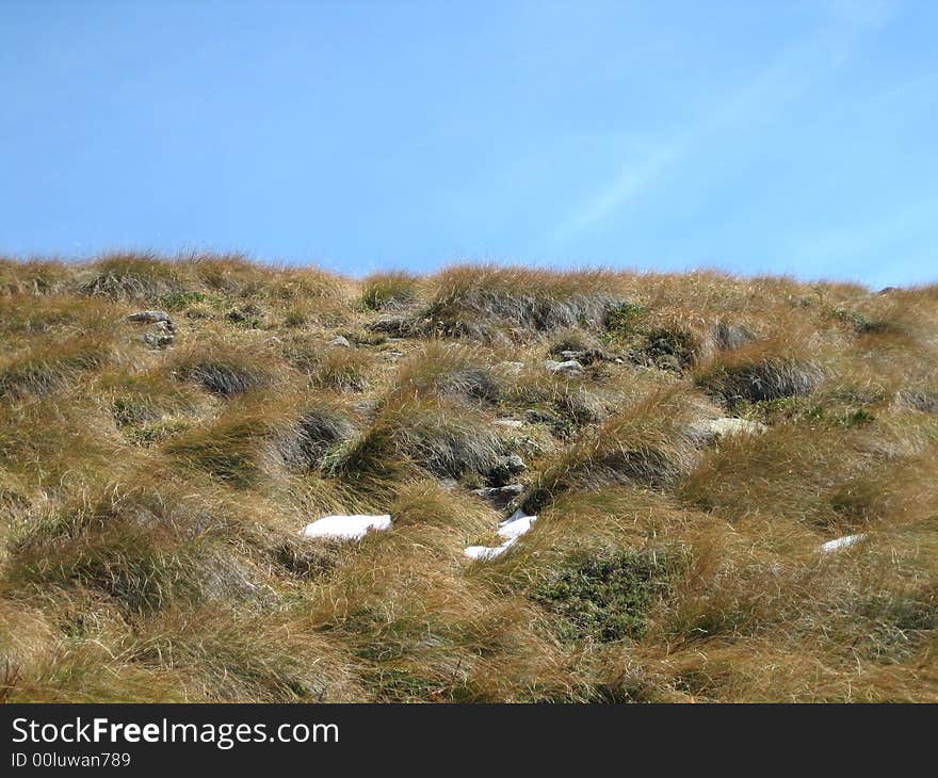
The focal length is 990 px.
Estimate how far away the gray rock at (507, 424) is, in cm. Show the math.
Endpoints: (494, 421), (524, 425)
True span ≈ 32.0 cm
Span in pixels = √((524 - 494)² + (425 - 421)²) = 30 px
Depth = focal length × true span / span in pixels = 990 × 32.0 / 30 = 1056.0 cm
